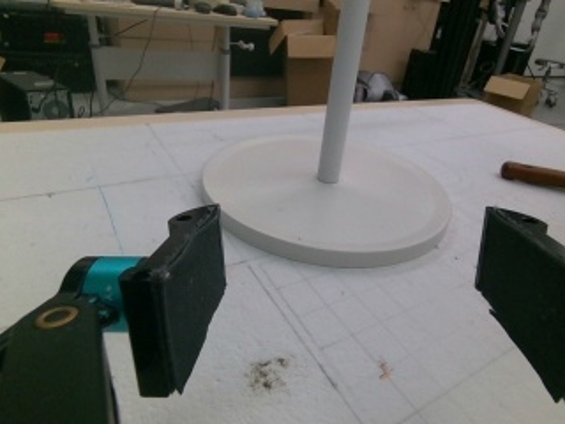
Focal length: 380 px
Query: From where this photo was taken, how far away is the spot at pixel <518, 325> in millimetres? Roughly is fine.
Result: About 84 millimetres.
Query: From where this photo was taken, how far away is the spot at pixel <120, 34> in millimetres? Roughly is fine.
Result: About 2303 millimetres.
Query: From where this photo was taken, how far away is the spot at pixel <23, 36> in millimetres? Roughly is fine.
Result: About 2483 millimetres.
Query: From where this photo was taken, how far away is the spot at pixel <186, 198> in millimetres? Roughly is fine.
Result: About 308 millimetres.
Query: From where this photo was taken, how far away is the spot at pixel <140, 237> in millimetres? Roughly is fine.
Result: About 261 millimetres.
